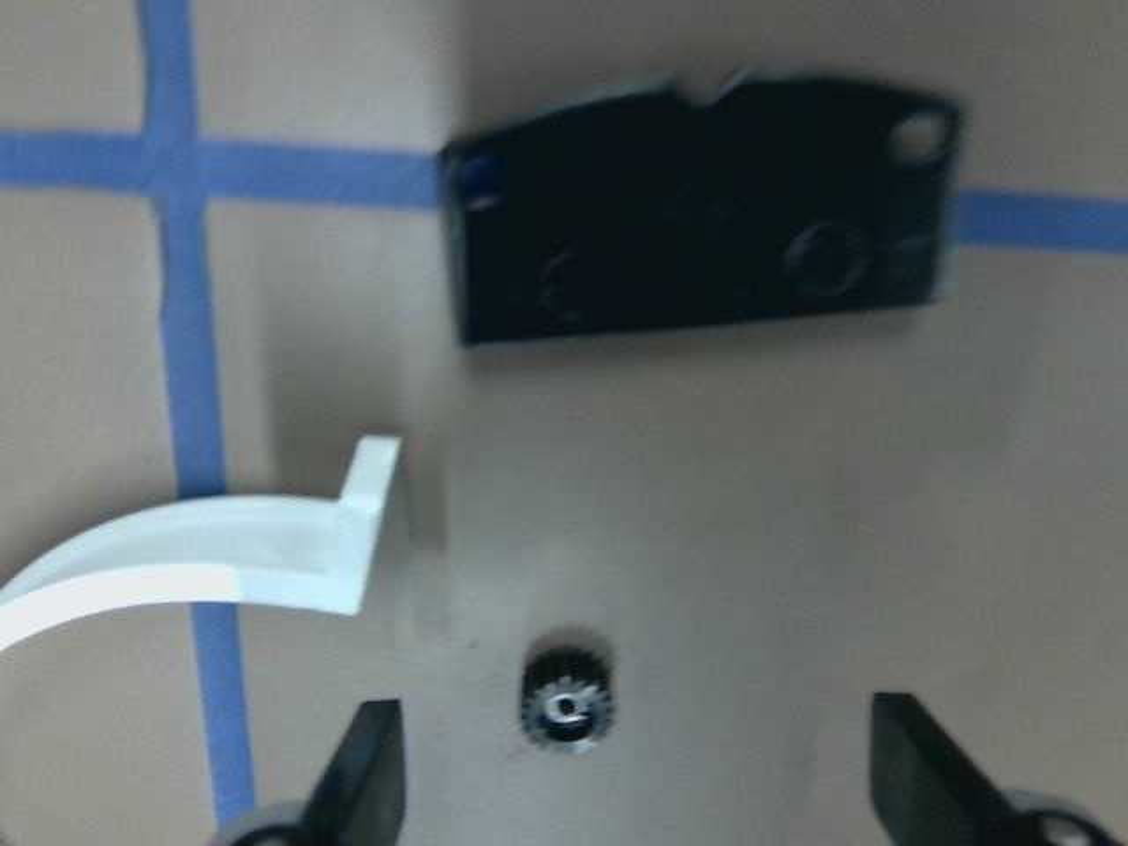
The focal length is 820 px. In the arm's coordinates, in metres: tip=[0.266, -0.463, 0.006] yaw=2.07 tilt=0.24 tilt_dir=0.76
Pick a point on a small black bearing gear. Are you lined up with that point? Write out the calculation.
Small black bearing gear: at (566, 691)
Going straight down, the gripper lands at: (616, 639)
Error right in the image ≈ -0.012 m
Error up in the image ≈ -0.009 m
Image right, in the arm's axes = (cos(yaw), sin(yaw)) = (cos(2.07), sin(2.07)) = (-0.479, 0.878)
Image up, in the arm's axes = (-sin(yaw), cos(yaw)) = (-0.878, -0.479)
Move = error right * image right + error up * image up = -0.012 * (-0.479, 0.878) + (-0.009) * (-0.878, -0.479) = (0.014, -0.006) m
New position = tip + move = (0.266, -0.463) + (0.014, -0.006) = (0.280, -0.469) m
Length of the move = sqrt(0.014^2 + (-0.006)^2) = 0.015 m
Lined up (within 0.02 m)? 0.015 < 0.02, so yes
